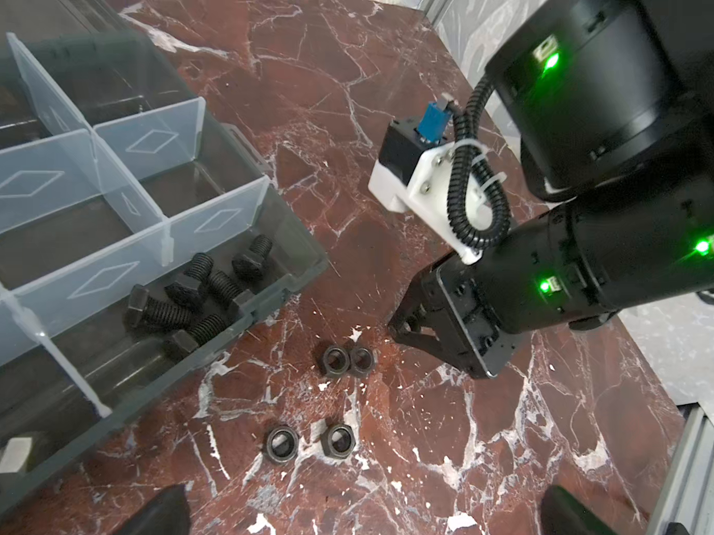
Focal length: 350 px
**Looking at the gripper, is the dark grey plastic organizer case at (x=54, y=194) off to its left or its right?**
left

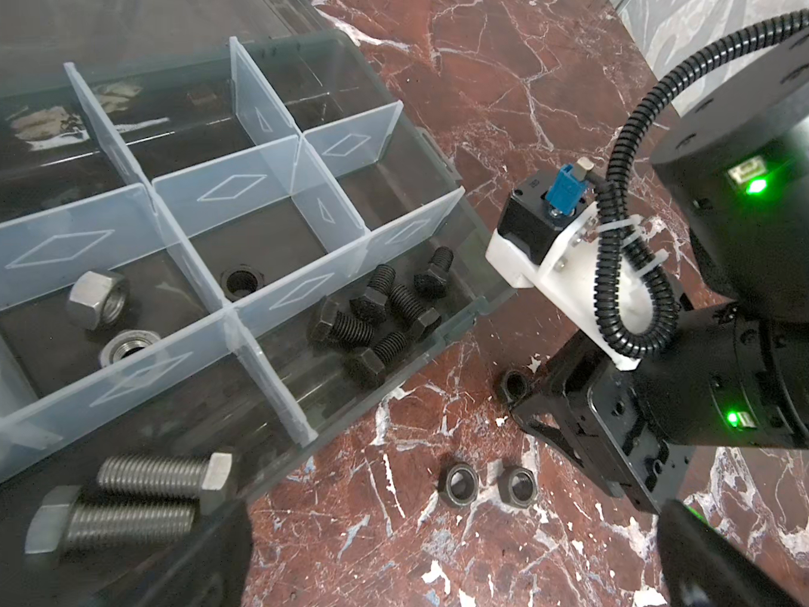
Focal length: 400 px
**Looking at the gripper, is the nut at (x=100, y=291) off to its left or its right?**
left

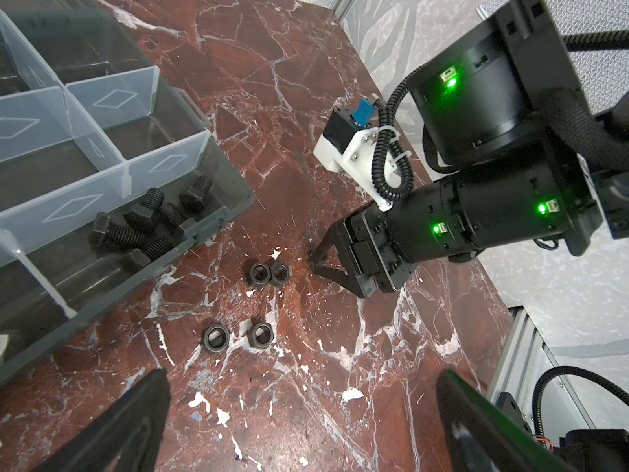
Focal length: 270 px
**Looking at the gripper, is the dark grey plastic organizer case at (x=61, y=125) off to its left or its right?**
left

